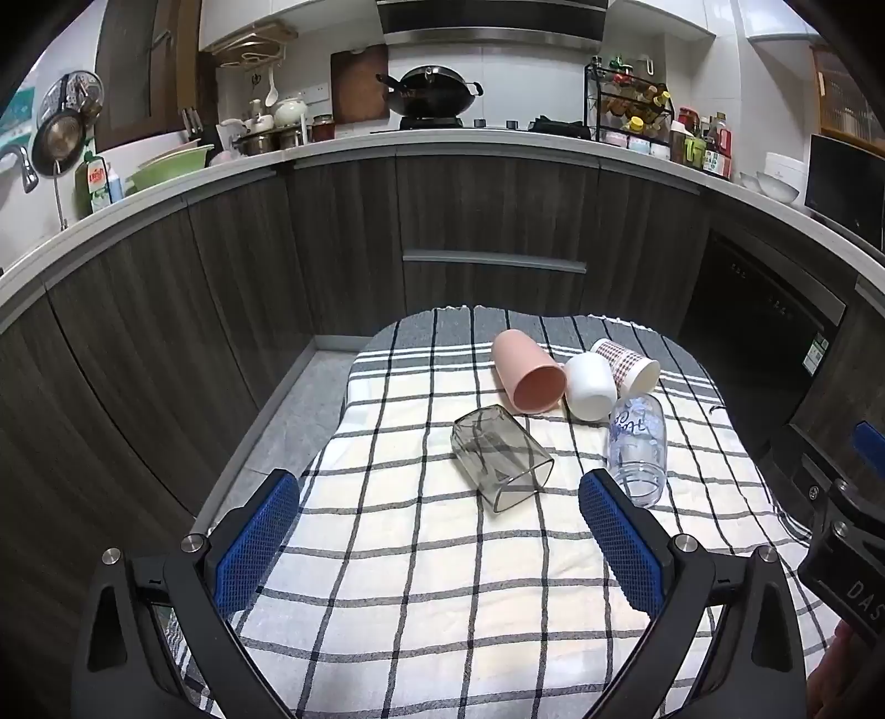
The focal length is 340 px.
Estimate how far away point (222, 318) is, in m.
0.765
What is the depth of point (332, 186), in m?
0.928
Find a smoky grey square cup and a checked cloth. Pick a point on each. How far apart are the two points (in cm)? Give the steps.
Smoky grey square cup: at (501, 463), depth ≈ 30.0 cm
Checked cloth: at (421, 559), depth ≈ 27.6 cm
Offset across the image ≈ 11.3 cm
Depth offset = 30.0 − 27.6 = 2.4 cm
Distance = √(offset across the image² + depth offset²) = √(11.3² + 2.4²) = 11.6 cm
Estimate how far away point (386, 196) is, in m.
0.938
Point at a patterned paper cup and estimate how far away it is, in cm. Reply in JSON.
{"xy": [628, 365], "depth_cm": 39.7}
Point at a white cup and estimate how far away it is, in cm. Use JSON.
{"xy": [589, 386], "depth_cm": 37.5}
